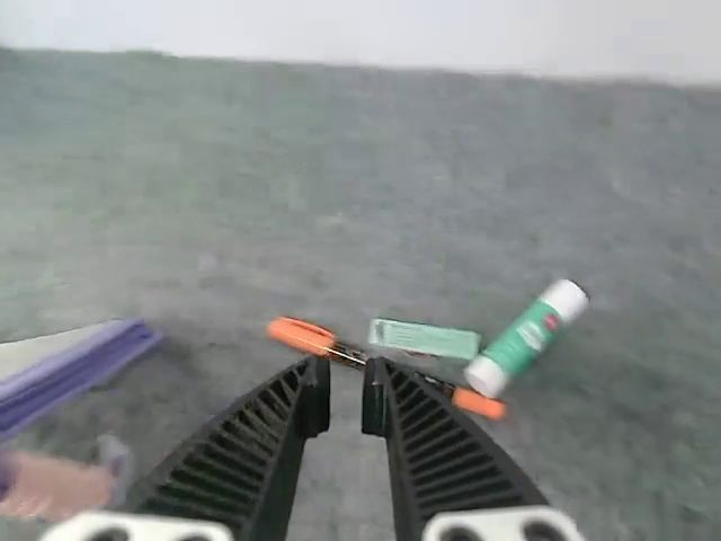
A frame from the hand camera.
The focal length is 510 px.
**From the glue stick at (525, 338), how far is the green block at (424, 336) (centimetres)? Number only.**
5.6

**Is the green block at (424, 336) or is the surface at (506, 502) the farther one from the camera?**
green block at (424, 336)

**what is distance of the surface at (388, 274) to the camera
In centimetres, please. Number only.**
33.0

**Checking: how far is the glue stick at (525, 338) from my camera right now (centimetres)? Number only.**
28.3

